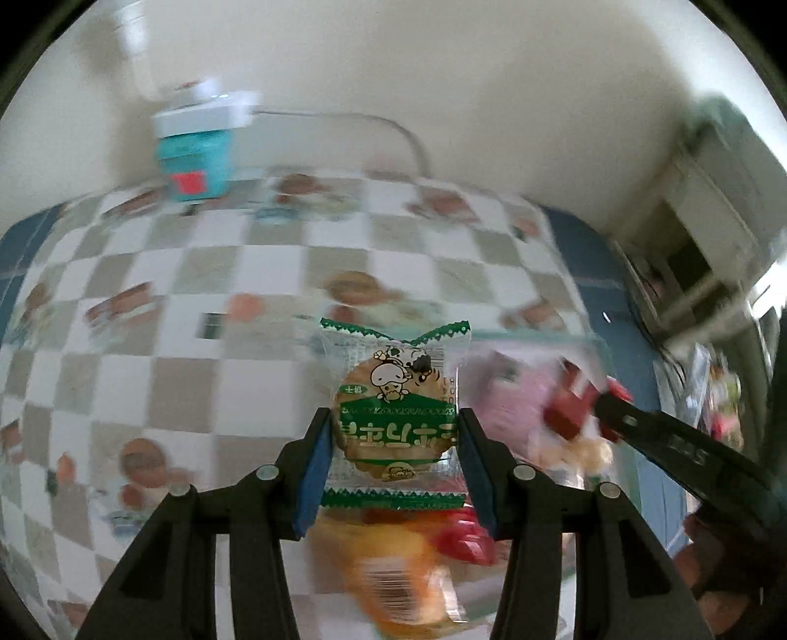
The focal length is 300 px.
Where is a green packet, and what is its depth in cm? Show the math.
Position in the image: (394, 405)
Endpoints: (332, 412), (455, 415)
Span in pixels = √((455 − 332)² + (415 − 412)²) = 123 px
True span ≈ 4.7 cm
Depth = focal length × true span ÷ span in pixels = 300 × 4.7 ÷ 123 = 11.5 cm
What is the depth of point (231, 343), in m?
0.225
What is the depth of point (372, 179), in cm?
36.0
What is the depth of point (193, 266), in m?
0.247
